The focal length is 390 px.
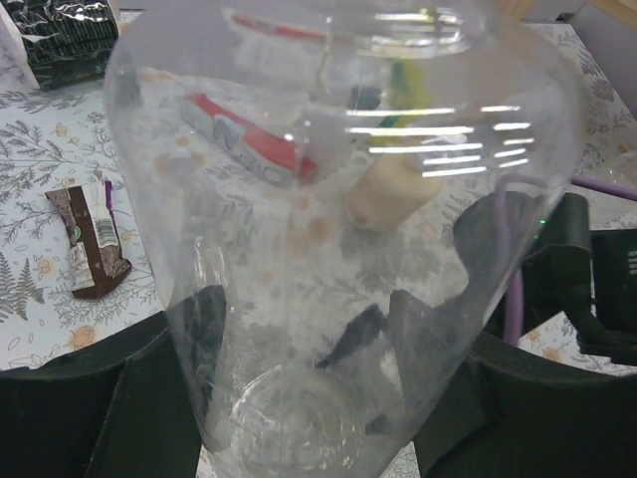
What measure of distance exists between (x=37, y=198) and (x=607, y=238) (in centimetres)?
50.3

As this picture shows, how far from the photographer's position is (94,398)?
6.1 cm

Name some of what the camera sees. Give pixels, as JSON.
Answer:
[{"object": "clear bottle", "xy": [328, 149]}]

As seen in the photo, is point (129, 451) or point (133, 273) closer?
point (129, 451)

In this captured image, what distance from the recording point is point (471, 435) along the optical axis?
7.1 centimetres

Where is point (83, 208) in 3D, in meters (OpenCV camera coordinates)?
(-0.227, -0.034, 0.386)

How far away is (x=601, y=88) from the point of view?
746 mm

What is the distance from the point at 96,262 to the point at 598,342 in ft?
1.328

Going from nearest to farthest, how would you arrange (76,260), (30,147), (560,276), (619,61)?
1. (560,276)
2. (76,260)
3. (30,147)
4. (619,61)

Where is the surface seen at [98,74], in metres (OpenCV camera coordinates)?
(-0.249, -0.197, 0.452)

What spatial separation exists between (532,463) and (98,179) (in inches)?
18.31

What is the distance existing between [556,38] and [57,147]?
908 millimetres

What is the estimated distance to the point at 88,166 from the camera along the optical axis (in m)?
0.428

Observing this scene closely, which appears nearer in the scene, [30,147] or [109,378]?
[109,378]

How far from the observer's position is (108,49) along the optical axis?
42.8cm

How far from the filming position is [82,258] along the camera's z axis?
36.7cm

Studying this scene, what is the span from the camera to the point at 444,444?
8.6 cm

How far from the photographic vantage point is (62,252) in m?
0.386
